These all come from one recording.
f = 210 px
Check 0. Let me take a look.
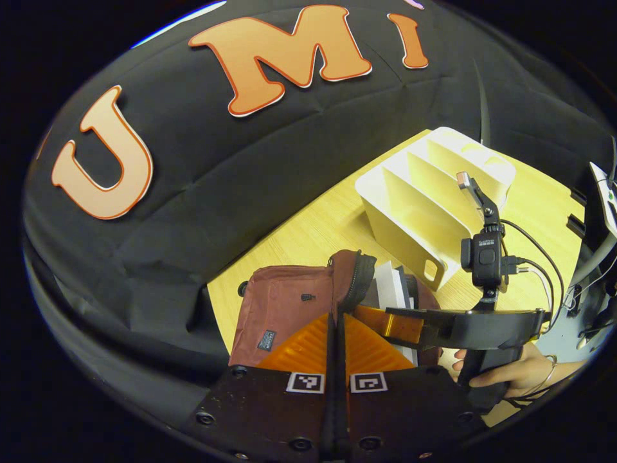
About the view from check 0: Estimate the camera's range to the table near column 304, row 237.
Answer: Roughly 25.4 inches.
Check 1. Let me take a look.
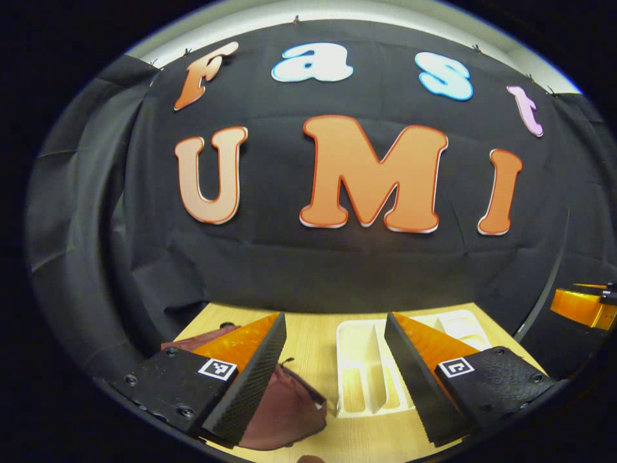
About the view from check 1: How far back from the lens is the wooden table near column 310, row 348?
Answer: 22.2 inches or so.
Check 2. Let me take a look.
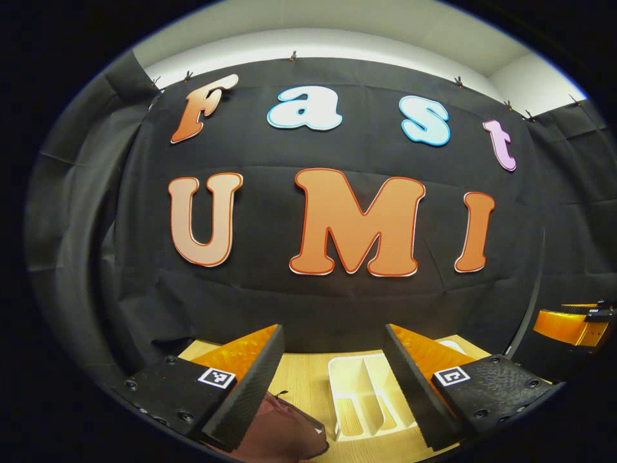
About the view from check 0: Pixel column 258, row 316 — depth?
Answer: The depth is 16.1 inches.
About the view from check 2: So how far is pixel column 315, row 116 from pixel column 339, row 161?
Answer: Looks like 7.8 inches.
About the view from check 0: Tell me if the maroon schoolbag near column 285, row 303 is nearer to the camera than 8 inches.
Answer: no
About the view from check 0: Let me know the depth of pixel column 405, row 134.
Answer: Roughly 26.4 inches.
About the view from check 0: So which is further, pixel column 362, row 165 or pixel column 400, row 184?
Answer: Pixel column 362, row 165 sits farther back.
